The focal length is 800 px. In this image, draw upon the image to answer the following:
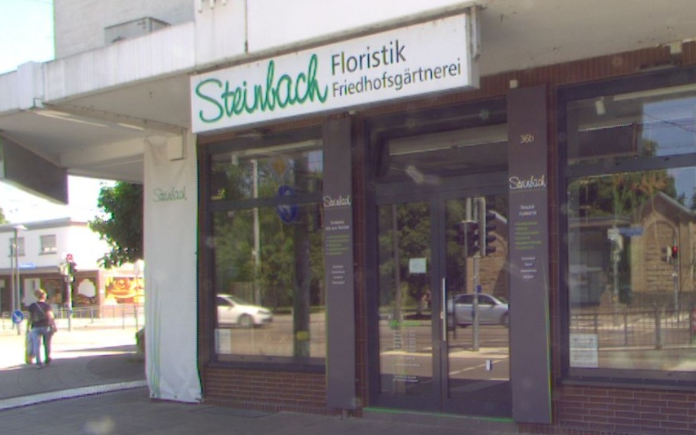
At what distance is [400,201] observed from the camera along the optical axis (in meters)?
8.43

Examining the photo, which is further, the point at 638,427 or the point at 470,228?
the point at 470,228

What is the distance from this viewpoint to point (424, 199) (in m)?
8.26

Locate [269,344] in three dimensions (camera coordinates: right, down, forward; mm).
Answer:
(-949, 1537, 10240)

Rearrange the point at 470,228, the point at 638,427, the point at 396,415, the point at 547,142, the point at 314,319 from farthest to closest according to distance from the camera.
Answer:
1. the point at 470,228
2. the point at 314,319
3. the point at 396,415
4. the point at 547,142
5. the point at 638,427

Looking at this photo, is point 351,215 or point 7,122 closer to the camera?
point 351,215

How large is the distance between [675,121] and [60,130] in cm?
739

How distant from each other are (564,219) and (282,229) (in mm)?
5067

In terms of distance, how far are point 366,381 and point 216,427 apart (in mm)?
1614

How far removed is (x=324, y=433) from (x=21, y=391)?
23.7 ft

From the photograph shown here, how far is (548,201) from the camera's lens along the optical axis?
23.2 ft

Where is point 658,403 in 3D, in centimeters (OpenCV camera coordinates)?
(264, 152, 641)

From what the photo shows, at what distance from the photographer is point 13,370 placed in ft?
55.3

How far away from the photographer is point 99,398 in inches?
456

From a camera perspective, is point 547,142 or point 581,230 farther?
point 581,230

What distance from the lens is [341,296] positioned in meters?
8.65

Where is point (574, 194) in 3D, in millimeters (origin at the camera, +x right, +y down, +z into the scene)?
(2163, -229, 7484)

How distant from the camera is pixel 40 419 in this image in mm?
10169

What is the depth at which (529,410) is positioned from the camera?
7070 millimetres

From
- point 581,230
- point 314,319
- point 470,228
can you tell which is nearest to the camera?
point 581,230

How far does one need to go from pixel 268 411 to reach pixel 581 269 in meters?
4.02

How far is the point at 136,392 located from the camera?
1204 centimetres

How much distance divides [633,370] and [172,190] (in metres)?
6.33
